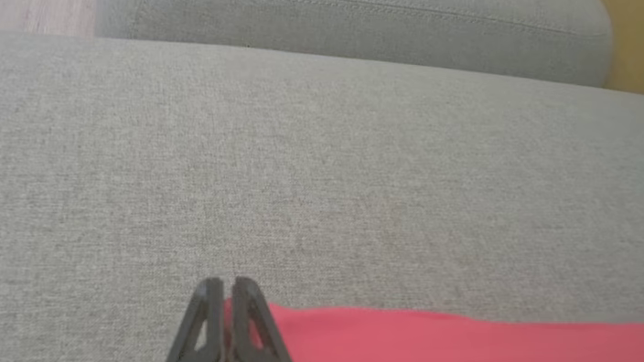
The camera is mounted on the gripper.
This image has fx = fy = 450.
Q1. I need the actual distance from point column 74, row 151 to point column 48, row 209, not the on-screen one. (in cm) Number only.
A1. 3.5

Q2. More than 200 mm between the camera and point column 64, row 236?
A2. No

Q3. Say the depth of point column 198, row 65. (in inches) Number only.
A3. 10.2

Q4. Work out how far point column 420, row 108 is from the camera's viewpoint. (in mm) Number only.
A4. 287

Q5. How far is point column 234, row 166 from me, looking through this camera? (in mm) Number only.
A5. 209

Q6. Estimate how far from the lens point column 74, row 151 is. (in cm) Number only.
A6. 18.9

